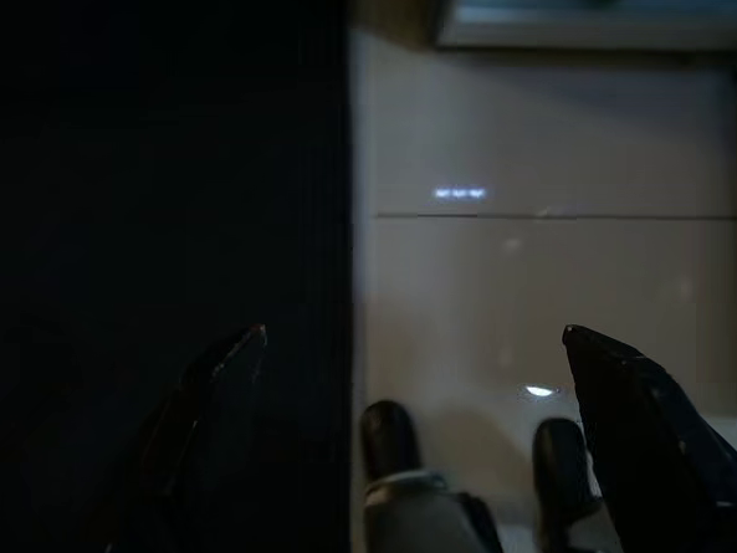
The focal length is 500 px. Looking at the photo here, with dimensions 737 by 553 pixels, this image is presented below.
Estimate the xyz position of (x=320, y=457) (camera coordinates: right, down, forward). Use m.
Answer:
(-0.062, 0.233, 0.635)

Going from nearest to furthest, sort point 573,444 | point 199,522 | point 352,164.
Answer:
1. point 199,522
2. point 573,444
3. point 352,164

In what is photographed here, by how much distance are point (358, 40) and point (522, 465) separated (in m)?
0.643

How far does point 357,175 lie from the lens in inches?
27.49

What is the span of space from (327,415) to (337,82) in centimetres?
46.4

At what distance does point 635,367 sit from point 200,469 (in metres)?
0.073

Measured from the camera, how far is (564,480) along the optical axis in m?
0.574

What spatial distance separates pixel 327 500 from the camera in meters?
0.629

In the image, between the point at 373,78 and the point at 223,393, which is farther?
the point at 373,78

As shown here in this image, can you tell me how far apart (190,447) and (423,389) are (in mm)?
605

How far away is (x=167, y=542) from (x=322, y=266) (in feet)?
1.995

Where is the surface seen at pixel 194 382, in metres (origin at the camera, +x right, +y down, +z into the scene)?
(-0.029, 0.018, 0.084)

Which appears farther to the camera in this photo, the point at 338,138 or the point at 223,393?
the point at 338,138

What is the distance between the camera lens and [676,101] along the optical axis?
83.1 centimetres

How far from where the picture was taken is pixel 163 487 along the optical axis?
67mm

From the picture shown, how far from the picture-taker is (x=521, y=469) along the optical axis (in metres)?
0.653

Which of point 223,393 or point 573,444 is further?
point 573,444

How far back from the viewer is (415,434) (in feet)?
2.073

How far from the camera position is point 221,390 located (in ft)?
0.282

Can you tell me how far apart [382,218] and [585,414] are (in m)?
0.600

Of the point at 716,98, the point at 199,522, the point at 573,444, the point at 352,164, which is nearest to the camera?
the point at 199,522

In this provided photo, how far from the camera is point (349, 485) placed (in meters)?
0.634

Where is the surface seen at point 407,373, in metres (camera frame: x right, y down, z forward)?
(0.052, 0.129, 0.658)
